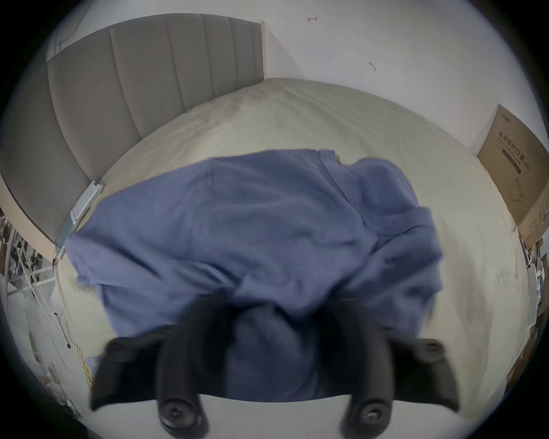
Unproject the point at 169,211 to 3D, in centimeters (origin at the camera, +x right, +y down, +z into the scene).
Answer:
(-12.8, -1.0, 17.1)

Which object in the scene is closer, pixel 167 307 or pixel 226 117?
pixel 167 307

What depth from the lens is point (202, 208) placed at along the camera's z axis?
0.171 m

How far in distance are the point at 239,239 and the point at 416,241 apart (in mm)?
181

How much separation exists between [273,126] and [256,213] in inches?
6.70

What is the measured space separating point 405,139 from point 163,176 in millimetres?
475

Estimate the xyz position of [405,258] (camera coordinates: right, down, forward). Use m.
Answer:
(0.129, 0.037, 0.123)

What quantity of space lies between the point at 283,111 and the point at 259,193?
230 mm

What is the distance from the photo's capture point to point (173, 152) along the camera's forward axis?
21.4 cm

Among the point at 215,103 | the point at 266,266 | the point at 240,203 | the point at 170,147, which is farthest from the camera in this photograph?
the point at 215,103

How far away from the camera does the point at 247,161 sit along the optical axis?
20.8 cm

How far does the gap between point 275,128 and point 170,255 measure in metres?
0.234

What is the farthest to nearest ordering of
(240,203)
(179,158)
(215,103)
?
(215,103) → (179,158) → (240,203)

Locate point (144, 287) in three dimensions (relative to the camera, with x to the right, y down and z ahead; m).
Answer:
(-0.127, 0.066, 0.117)

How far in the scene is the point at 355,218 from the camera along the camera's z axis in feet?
0.503

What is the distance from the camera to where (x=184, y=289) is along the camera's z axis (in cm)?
12.0

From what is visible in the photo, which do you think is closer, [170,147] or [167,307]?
[167,307]

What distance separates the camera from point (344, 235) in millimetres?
146

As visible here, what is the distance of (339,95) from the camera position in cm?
44.0

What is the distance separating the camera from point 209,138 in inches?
8.96

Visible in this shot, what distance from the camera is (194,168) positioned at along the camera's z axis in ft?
0.691

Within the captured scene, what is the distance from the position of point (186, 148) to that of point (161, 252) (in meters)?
0.166

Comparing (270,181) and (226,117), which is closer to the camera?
(270,181)
